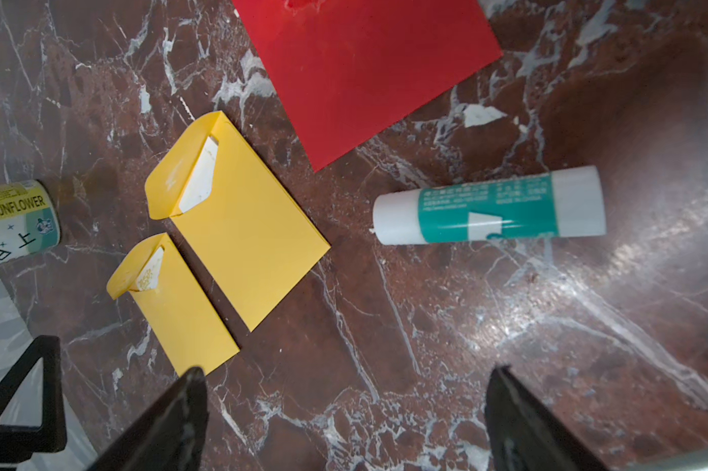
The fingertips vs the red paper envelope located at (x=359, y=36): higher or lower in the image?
lower
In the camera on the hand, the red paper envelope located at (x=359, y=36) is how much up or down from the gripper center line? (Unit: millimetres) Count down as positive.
-73
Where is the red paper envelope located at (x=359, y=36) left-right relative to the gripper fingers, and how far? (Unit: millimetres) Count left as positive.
-6
